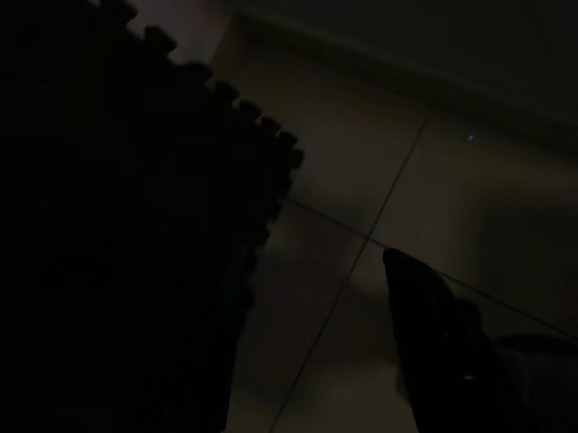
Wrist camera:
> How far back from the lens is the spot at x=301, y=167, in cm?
~68.2 cm
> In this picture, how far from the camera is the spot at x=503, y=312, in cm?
~57.8 cm
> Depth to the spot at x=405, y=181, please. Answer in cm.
~64.0 cm
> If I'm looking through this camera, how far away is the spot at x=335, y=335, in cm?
~63.2 cm
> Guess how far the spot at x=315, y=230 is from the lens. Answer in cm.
~65.7 cm
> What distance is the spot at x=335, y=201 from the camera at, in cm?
~65.7 cm
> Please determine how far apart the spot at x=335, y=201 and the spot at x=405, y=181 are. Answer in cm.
~12.7 cm
